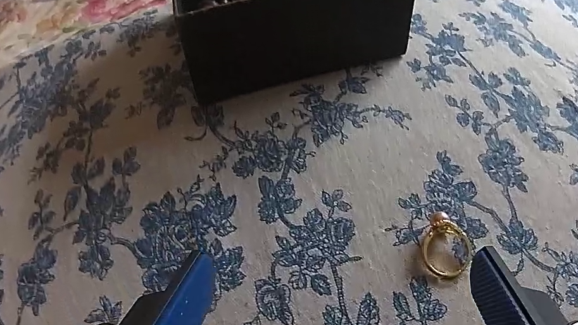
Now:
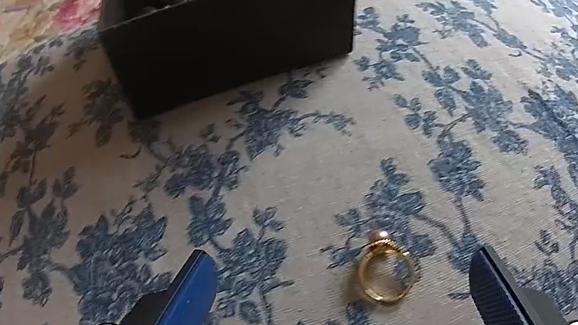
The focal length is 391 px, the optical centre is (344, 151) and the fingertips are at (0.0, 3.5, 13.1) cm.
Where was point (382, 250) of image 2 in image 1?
[443, 230]
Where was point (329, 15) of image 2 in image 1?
[388, 19]
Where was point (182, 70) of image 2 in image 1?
[251, 60]
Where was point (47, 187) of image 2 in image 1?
[106, 165]
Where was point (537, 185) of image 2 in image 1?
[572, 181]
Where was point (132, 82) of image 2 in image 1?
[197, 69]
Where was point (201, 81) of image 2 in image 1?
[267, 72]
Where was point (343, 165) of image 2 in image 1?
[402, 155]
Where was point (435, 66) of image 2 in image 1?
[480, 72]
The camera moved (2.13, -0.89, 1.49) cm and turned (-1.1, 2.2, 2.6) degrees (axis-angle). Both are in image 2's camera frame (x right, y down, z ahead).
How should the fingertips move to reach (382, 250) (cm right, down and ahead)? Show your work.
Same point in image 1: (443, 230)
Lens distortion: small
Without the rotation = (443, 230) rotated by (1.1, -2.2, -2.6) degrees = (430, 217)
Disparity in x = 430 - 382 = 48 px
Pixels from centre = 430 - 344 = 86 px
Depth = (focal length × move right - pixels from centre × move ahead) / disparity = (391 × 2.13 - 86 × 1.49) / 48 = (832.83 - 128.14) / 48 = 704.69 / 48 = 14.7 cm
Right of the camera = (x - centre x) × depth / focal length = (382 - 344) × 14.7 / 391 = 1.4 cm
Down from the camera = (y - centre y) × depth / focal length = (250 - 151) × 14.7 / 391 = 3.7 cm
Offset = (right, down, depth) - fingertips = (1.4, 3.7, 14.7) - (0.0, 3.5, 13.1) = (1.4, 0.2, 1.6) cm
Between the fingers? maybe
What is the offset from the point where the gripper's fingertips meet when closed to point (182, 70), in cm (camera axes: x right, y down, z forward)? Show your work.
Same point in image 1: (251, 60)
Lens distortion: too large to triangulate
Estimated depth ≈ 17.4 cm
Right of the camera ≈ -7.8 cm
Down from the camera ≈ -3.9 cm
Offset = (right, down, depth) - fingertips = (-7.8, -3.9, 17.4) - (0.0, 3.5, 13.1) = (-7.8, -7.4, 4.3) cm
Between the fingers? no
